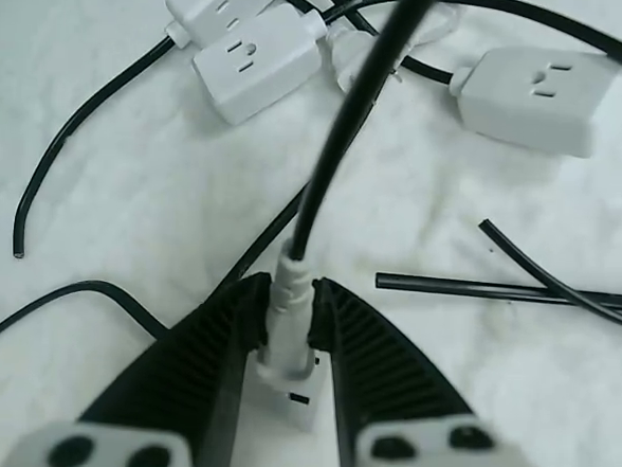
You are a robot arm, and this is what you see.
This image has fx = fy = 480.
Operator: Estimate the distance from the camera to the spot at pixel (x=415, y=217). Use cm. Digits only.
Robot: 17.9
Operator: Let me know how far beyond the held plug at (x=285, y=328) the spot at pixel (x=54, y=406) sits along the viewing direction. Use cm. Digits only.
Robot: 5.7
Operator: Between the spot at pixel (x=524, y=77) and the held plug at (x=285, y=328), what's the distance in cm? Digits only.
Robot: 11.9
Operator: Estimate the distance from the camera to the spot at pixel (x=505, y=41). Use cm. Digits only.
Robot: 19.6
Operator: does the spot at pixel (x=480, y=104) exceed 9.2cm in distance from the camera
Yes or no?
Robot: yes
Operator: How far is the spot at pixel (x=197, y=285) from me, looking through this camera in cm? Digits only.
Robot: 18.7
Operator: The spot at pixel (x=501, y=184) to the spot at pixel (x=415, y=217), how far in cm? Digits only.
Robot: 3.4
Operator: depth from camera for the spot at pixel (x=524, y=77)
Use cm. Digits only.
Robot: 16.4
